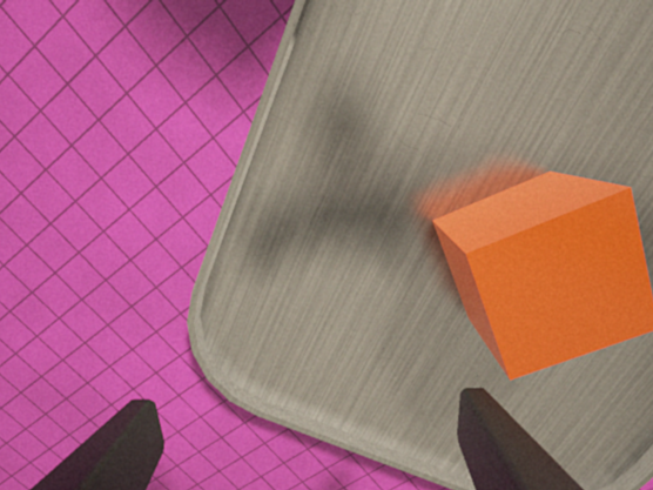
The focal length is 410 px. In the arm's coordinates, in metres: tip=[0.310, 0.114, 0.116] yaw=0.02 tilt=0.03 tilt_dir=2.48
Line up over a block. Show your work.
Block: at (550, 270)
Spot straight below the gripper: (320, 312)
Gap right in the picture: about 0.062 m
Gap up in the picture: about 0.029 m
Picture right, in the arm's axes = (cos(yaw), sin(yaw)) = (cos(0.02), sin(0.02)) = (1.000, 0.020)
Picture up, in the arm's axes = (-sin(yaw), cos(yaw)) = (-0.020, 1.000)
Move = gap right * picture right + gap up * picture up = 0.062 * (1.000, 0.020) + 0.029 * (-0.020, 1.000) = (0.061, 0.030) m
New position = tip + move = (0.310, 0.114) + (0.061, 0.030) = (0.371, 0.144) m
Length of the move = sqrt(0.061^2 + 0.030^2) = 0.068 m
Lined up to begin with (within 0.02 m)? 0.068 >= 0.02, so no
